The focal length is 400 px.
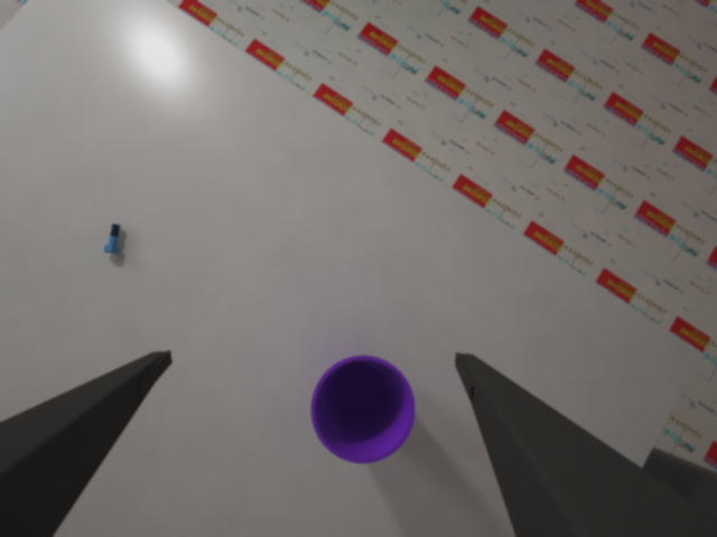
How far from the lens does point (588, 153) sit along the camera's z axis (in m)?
1.22

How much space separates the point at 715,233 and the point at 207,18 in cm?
165.1

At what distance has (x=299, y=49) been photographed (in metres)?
1.22

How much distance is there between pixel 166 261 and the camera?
1.318 ft

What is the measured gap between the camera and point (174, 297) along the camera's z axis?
1.304ft

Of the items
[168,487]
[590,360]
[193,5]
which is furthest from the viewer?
[193,5]

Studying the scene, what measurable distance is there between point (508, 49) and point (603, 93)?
0.32 metres

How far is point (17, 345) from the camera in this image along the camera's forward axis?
386 millimetres

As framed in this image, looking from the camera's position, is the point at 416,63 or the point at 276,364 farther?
the point at 416,63

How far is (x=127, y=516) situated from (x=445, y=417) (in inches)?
12.14

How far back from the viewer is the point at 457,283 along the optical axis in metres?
0.41

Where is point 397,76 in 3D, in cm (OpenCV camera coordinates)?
(11.7, -58.2, 122.4)

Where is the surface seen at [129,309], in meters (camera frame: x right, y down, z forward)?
(-0.223, 0.040, 0.394)

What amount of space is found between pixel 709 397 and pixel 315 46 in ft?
5.01

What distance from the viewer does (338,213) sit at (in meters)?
0.41

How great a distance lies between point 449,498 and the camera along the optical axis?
0.38 m

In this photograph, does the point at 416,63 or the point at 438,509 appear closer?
the point at 438,509

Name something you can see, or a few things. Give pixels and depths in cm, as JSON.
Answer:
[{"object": "bolt", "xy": [113, 239], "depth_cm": 39.3}, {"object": "cup", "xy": [363, 410], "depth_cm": 38.7}]
